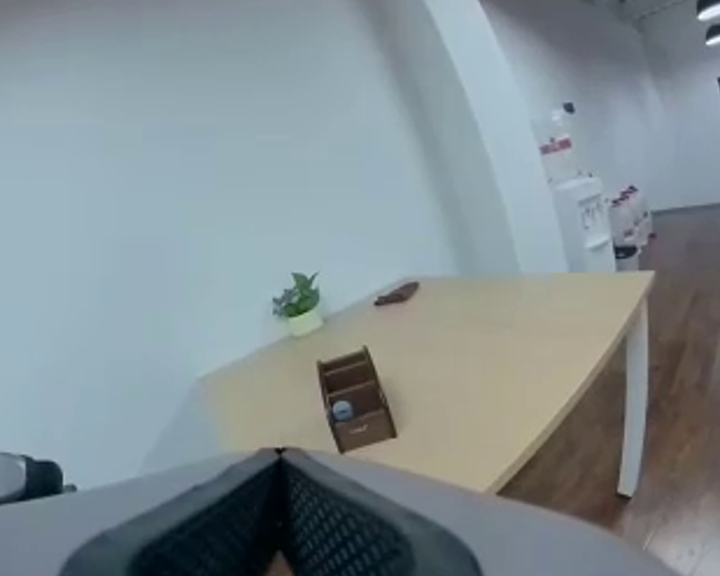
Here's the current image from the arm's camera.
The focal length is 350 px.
What's the depth of the brown wooden organizer box located at [355, 399] in this frame?
=> 21.9 inches
Please give distance of the brown wooden organizer box located at [355, 399] from the spot at pixel [192, 162].
=> 36.8 inches
Need depth of the spot at pixel [75, 474] from the camera.
=> 34.3 inches
For this image, determine the depth of the spot at pixel [492, 427].
=> 19.1 inches
Give me the direct distance from the spot at pixel [380, 54] to the spot at pixel [185, 115].
=> 34.6 inches
